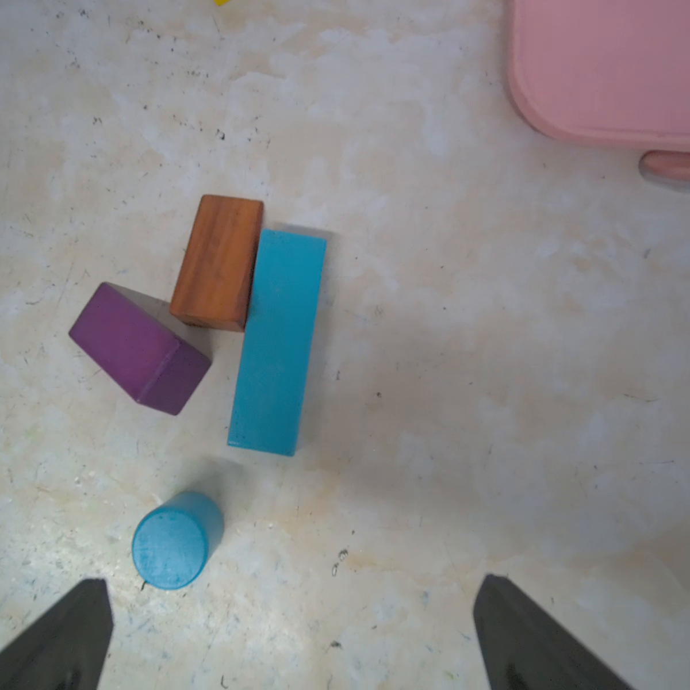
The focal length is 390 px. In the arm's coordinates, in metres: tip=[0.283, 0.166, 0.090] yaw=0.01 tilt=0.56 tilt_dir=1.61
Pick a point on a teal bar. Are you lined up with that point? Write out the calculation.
Teal bar: pixel (277, 341)
Going straight down, the gripper lands at: (301, 505)
Offset right in the picture ≈ -0.010 m
Offset up in the picture ≈ 0.067 m
Picture right, in the arm's axes = (cos(yaw), sin(yaw)) = (cos(0.01), sin(0.01)) = (1.000, 0.010)
Picture up, in the arm's axes = (-sin(yaw), cos(yaw)) = (-0.010, 1.000)
Move = offset right * picture right + offset up * picture up = -0.010 * (1.000, 0.010) + 0.067 * (-0.010, 1.000) = (-0.011, 0.067) m
Goal = tip + move = (0.283, 0.166) + (-0.011, 0.067) = (0.272, 0.233) m
Length of the move = sqrt((-0.011)^2 + 0.067^2) = 0.068 m
Lined up (within 0.02 m)? 0.068 >= 0.02, so no
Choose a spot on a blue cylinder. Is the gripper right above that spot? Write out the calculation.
Blue cylinder: pixel (176, 540)
Going straight down, the gripper lands at: (301, 505)
Offset right in the picture ≈ -0.047 m
Offset up in the picture ≈ -0.006 m
Picture right, in the arm's axes = (cos(yaw), sin(yaw)) = (cos(0.01), sin(0.01)) = (1.000, 0.010)
Picture up, in the arm's axes = (-sin(yaw), cos(yaw)) = (-0.010, 1.000)
Move = offset right * picture right + offset up * picture up = -0.047 * (1.000, 0.010) + (-0.006) * (-0.010, 1.000) = (-0.047, -0.006) m
Goal = tip + move = (0.283, 0.166) + (-0.047, -0.006) = (0.236, 0.160) m
Length of the move = sqrt((-0.047)^2 + (-0.006)^2) = 0.047 m
Lined up (within 0.02 m)? 0.047 >= 0.02, so no
